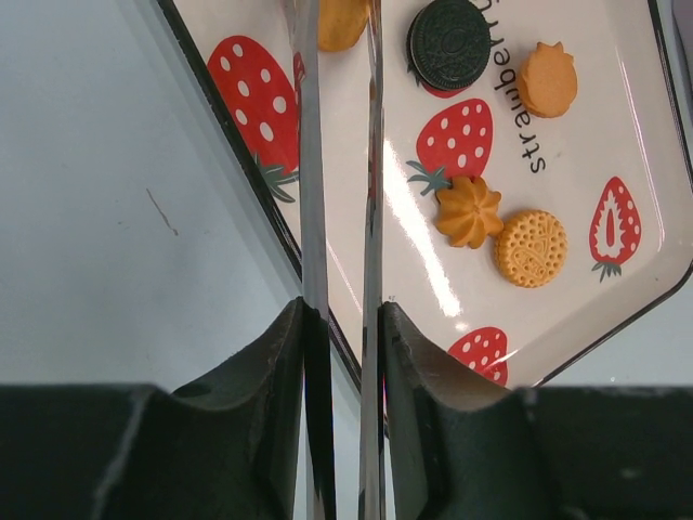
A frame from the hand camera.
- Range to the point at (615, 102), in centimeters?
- That's 27.1cm.
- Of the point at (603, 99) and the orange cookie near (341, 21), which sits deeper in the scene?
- My answer is the point at (603, 99).
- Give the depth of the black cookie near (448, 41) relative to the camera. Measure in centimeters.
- That's 21.9cm.
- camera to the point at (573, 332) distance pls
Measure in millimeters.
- Estimated at 286mm.
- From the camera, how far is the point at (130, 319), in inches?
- About 8.1in.
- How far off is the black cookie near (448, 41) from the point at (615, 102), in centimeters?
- approx 13.2cm
